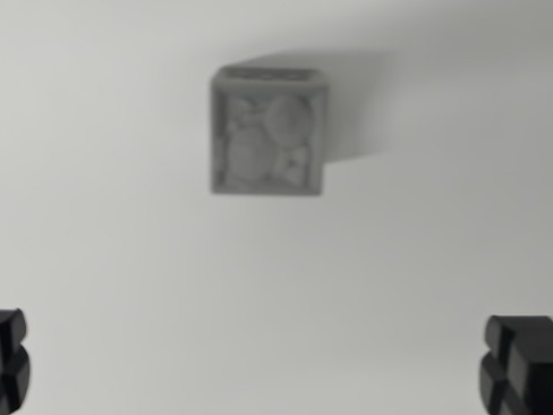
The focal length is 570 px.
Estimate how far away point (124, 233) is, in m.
0.33
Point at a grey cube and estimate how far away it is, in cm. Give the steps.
Location: (270, 111)
Edge pixels: (212, 129), (324, 132)
Apparent size = sqrt((324 - 212)^2 + (132 - 129)^2) = 112 px
True size ≈ 5.1 cm
Distance from the camera = focal length * true size / apparent size = 570 * 5.1 / 112 = 26.0 cm
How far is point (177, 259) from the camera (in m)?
0.34
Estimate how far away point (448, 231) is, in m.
0.33
